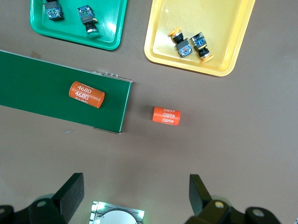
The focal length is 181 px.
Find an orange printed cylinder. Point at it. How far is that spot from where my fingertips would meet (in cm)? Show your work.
Where the fingertips would meet: at (138, 178), depth ≈ 16.4 cm
Orange printed cylinder: at (86, 94), depth ≈ 48.0 cm
Forward = object depth − fingertip depth = 48.0 − 16.4 = 31.6 cm
Right of the fingertips ≈ -15.8 cm
Down from the fingertips ≈ -10.7 cm
Distance = √(forward² + right² + down²) = √(31.6² + (-15.8)² + (-10.7)²) = 36.9 cm
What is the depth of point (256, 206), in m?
0.674
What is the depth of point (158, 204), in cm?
67.7
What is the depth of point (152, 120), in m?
0.552
